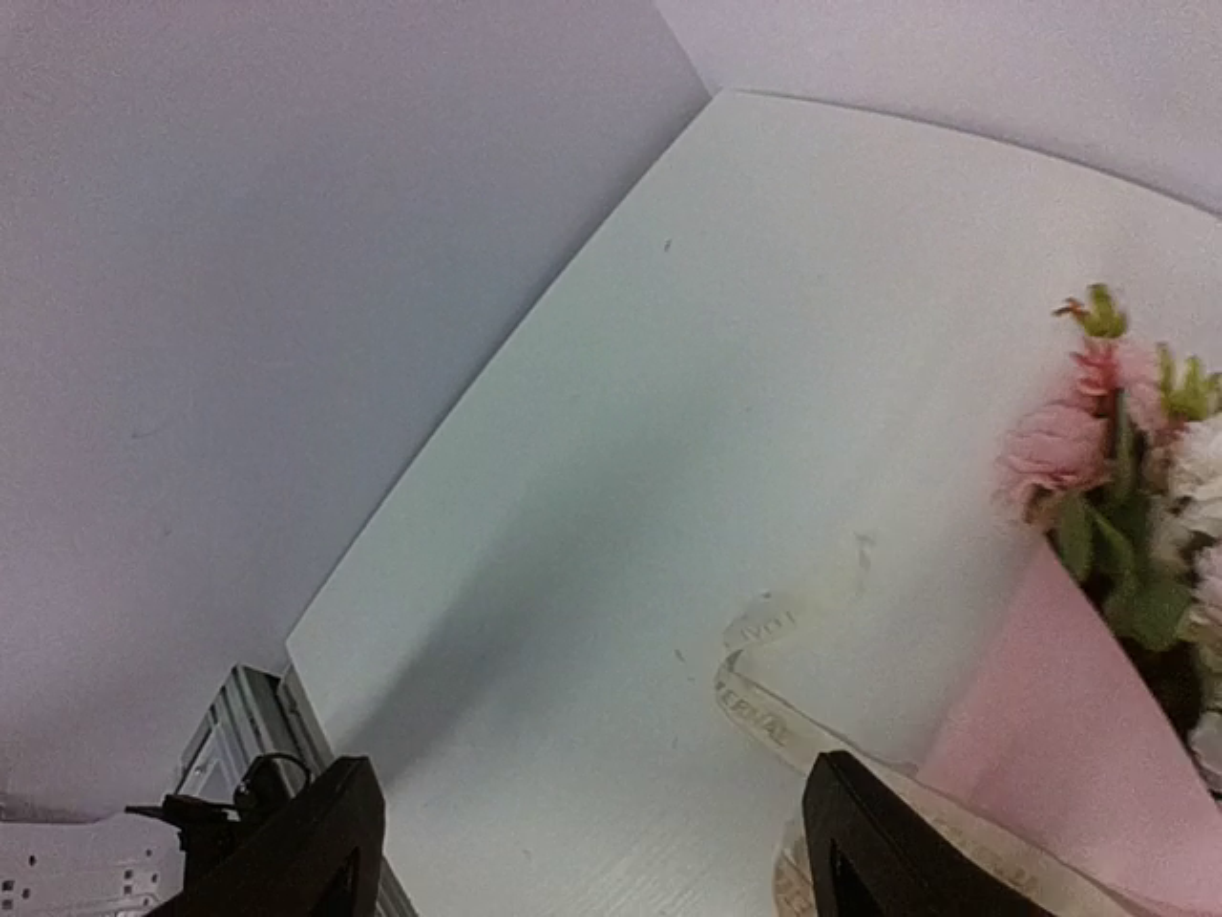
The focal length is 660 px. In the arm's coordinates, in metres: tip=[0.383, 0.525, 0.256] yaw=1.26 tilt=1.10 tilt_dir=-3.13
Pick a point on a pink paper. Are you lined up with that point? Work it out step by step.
Pink paper: at (1058, 746)
Going straight down, the gripper lands at: (869, 786)
Gap right in the image ≈ 0.097 m
Gap up in the image ≈ 0.000 m
Image right, in the arm's axes = (cos(yaw), sin(yaw)) = (cos(1.26), sin(1.26)) = (0.306, 0.952)
Image up, in the arm's axes = (-sin(yaw), cos(yaw)) = (-0.952, 0.306)
Move = gap right * image right + gap up * image up = 0.097 * (0.306, 0.952) + 0.000 * (-0.952, 0.306) = (0.030, 0.092) m
Goal = tip + move = (0.383, 0.525) + (0.030, 0.092) = (0.413, 0.617) m
Distance to move = sqrt(0.030^2 + 0.092^2) = 0.097 m
Lined up (within 0.02 m)? 0.097 >= 0.02, so no
